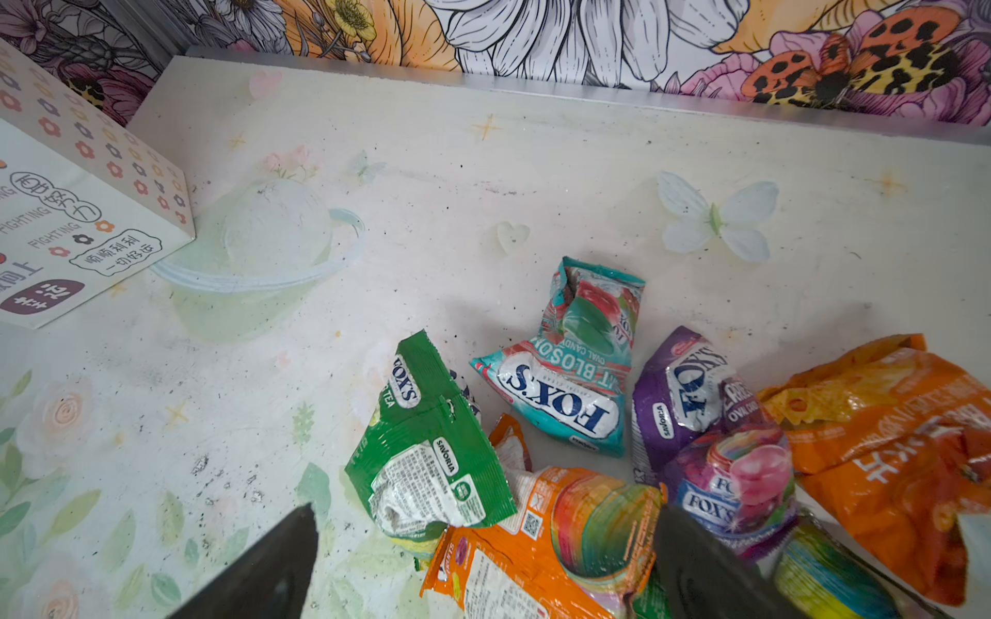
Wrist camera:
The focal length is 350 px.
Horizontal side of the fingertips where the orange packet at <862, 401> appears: right
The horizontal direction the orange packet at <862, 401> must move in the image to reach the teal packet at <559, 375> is left.
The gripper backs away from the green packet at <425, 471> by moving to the right.
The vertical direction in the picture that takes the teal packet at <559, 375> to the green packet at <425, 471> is down.
